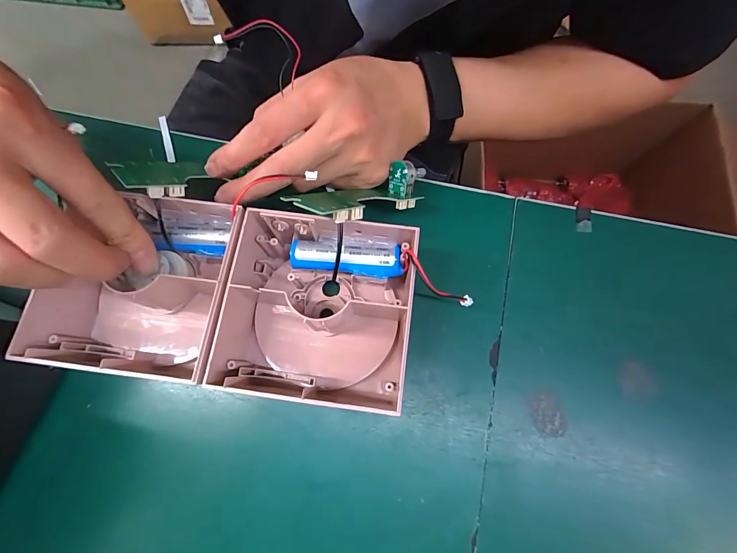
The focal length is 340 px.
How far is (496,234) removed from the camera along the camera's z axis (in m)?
0.258

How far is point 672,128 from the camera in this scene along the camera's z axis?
83.0cm

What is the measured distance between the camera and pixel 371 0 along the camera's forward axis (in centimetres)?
20.8

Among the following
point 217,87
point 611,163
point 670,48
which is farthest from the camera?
point 611,163

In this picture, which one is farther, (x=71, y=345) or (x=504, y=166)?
(x=504, y=166)

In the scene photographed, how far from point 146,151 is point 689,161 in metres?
1.041

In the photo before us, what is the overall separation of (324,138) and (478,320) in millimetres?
153

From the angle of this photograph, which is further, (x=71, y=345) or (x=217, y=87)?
(x=217, y=87)

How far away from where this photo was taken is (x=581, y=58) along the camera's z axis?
25.5cm

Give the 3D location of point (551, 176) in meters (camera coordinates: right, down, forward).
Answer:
(0.535, -0.292, 1.008)

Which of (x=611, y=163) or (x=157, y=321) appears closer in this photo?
(x=157, y=321)

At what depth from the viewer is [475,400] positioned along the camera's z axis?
8.38 inches

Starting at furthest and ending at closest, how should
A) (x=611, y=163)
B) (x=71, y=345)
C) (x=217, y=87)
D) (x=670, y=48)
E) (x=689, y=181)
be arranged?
(x=611, y=163) → (x=689, y=181) → (x=217, y=87) → (x=670, y=48) → (x=71, y=345)

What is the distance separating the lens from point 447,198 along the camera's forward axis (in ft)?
1.018

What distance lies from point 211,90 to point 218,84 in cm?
1.0

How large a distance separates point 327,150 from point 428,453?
0.629 feet

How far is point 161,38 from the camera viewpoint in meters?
1.119

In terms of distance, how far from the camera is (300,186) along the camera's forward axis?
229mm

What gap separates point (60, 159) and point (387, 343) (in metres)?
0.185

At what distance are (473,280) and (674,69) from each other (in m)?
0.214

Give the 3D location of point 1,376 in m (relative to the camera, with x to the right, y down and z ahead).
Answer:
(-0.188, 0.051, 0.176)

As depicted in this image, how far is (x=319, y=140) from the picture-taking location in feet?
0.663

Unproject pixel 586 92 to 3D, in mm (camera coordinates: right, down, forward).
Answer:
(161, -135, 253)
